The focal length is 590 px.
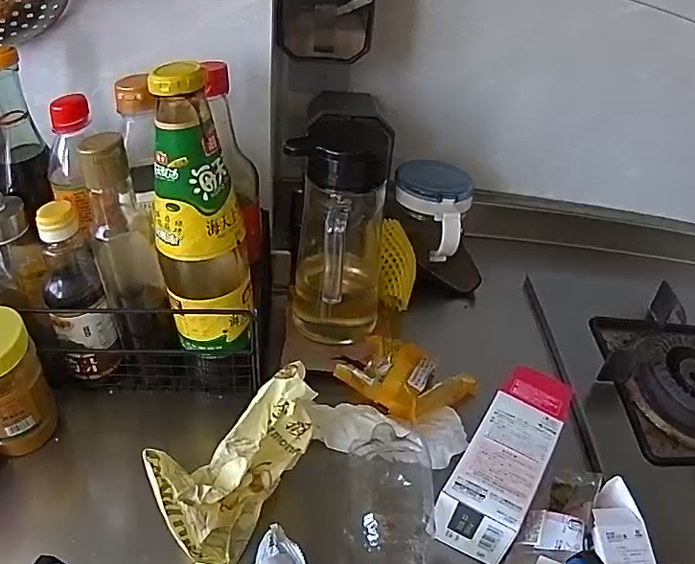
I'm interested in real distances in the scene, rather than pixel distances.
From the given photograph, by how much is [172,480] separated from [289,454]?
0.086 metres

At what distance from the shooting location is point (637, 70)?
0.614m

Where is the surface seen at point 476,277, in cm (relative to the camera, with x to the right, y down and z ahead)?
(14.1, -0.8, 63.5)

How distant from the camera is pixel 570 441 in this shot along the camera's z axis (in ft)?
1.576

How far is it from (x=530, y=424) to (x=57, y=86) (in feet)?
1.616

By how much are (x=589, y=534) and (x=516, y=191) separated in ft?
1.516

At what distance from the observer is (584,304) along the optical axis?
0.627 metres

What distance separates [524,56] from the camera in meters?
0.609

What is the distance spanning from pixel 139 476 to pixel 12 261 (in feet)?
0.656

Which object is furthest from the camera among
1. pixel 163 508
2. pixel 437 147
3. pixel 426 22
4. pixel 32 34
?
pixel 437 147

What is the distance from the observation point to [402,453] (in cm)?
40.9

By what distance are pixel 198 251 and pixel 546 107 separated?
1.497 ft

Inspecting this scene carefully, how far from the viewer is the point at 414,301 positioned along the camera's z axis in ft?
2.027

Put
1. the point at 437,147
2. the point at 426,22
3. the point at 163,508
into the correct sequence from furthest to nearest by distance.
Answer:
the point at 437,147 > the point at 426,22 > the point at 163,508

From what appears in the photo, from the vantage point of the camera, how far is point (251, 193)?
0.489 meters

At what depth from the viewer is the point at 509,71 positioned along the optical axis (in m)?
0.622

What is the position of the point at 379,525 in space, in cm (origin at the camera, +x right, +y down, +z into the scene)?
(2.1, 15.4, 35.3)

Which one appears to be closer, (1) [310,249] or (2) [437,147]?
(1) [310,249]

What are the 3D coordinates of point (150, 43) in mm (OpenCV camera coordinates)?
(-163, -213, 462)

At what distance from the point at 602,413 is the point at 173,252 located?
39.4 centimetres

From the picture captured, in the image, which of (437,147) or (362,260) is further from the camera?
(437,147)

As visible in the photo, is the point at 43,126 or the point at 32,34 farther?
the point at 43,126

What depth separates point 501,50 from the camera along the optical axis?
60.6 centimetres
